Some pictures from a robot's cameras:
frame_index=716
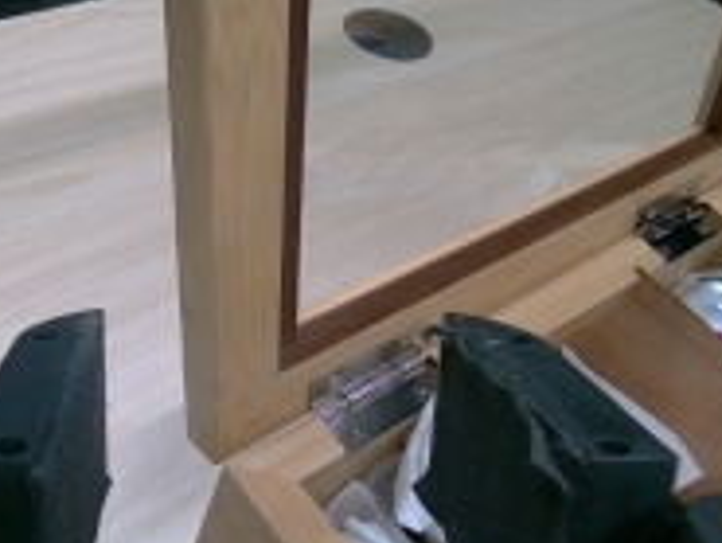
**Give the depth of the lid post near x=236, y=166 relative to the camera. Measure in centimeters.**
15.3 centimetres

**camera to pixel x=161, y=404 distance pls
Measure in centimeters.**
27.6 centimetres

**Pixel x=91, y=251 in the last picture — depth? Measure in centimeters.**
31.2 centimetres

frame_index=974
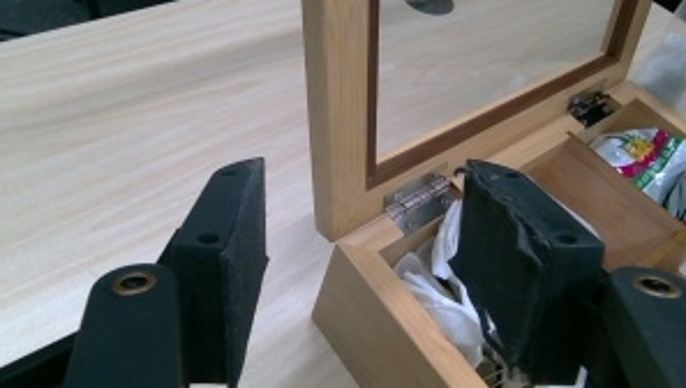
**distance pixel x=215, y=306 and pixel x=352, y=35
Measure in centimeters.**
10.9 centimetres

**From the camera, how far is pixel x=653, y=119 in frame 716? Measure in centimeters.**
28.0 centimetres

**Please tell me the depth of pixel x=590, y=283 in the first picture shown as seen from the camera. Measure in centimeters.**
26.4 centimetres

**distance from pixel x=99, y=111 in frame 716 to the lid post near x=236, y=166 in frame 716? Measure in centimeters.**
24.3 centimetres

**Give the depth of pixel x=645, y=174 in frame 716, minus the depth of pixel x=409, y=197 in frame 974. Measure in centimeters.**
6.2 centimetres

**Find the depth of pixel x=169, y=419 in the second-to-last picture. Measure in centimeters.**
27.3 centimetres

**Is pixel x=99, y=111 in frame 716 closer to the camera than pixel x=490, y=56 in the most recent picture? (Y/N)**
N

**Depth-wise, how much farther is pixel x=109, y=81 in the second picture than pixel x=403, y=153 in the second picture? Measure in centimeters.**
12.0 centimetres

